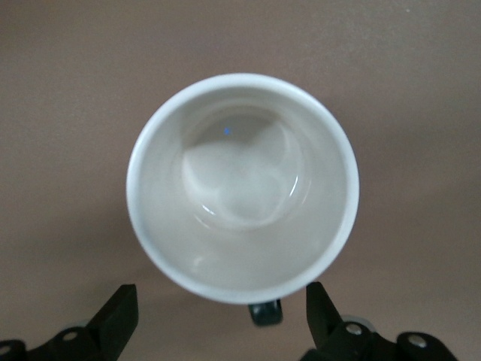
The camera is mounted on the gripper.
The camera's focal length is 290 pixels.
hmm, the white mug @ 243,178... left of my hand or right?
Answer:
right
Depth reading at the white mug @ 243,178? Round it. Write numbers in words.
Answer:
nineteen centimetres
